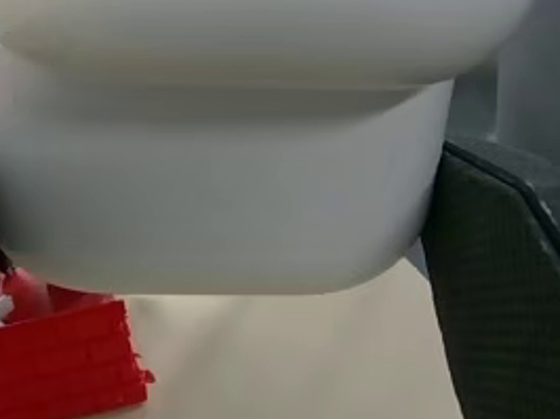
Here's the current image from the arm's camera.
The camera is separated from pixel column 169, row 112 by 8cm.
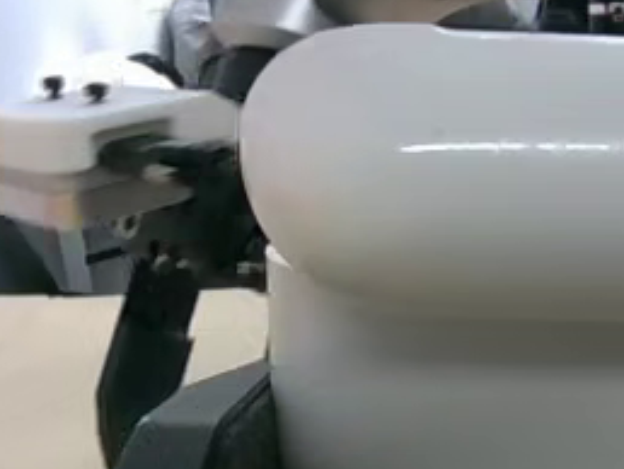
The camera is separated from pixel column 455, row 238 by 7cm.
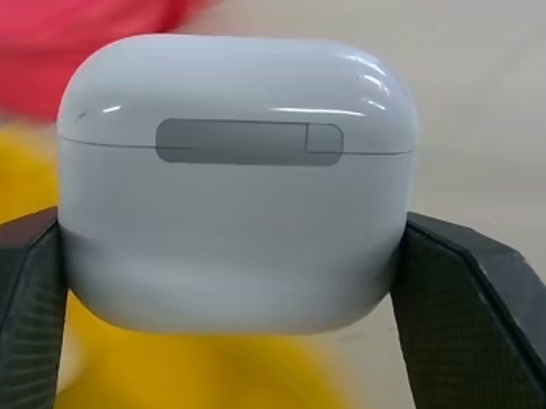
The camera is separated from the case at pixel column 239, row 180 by 8cm.
